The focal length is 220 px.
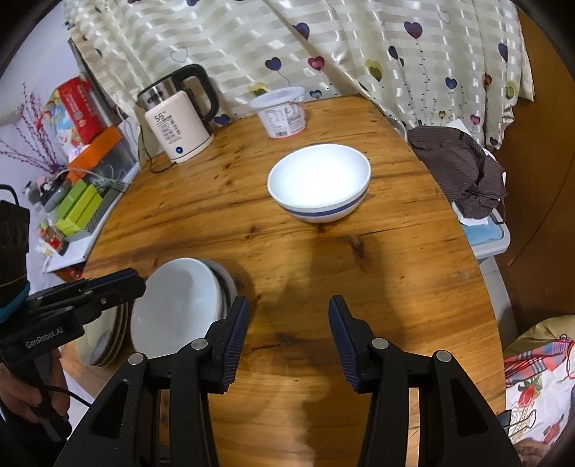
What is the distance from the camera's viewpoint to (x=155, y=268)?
301 millimetres

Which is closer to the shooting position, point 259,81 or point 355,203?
point 355,203

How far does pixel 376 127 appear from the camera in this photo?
0.369 meters

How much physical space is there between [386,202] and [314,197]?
90 mm

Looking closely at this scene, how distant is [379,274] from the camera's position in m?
0.203

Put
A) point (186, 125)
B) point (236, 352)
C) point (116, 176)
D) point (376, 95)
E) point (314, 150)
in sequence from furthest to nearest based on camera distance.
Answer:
1. point (116, 176)
2. point (376, 95)
3. point (186, 125)
4. point (314, 150)
5. point (236, 352)

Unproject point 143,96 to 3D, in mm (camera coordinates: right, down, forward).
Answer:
(-354, -365, 367)

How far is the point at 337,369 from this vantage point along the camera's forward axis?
0.163 metres

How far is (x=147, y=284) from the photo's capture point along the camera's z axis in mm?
198

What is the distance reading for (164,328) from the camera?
0.530ft

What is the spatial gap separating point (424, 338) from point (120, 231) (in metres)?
0.594

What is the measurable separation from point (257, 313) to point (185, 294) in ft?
0.247

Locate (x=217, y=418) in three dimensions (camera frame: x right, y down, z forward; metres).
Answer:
(-0.067, 0.169, 0.156)

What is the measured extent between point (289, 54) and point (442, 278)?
661 mm

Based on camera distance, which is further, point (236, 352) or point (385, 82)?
point (385, 82)

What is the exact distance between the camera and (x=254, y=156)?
16.16 inches

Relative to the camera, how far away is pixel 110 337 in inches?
8.18

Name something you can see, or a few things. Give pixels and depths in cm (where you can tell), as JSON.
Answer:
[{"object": "electric kettle", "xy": [180, 119], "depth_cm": 43.8}, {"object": "blue band", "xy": [323, 212]}, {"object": "brown cloth", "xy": [463, 176], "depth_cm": 44.3}, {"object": "white lidded tub", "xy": [283, 113], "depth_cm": 37.1}]
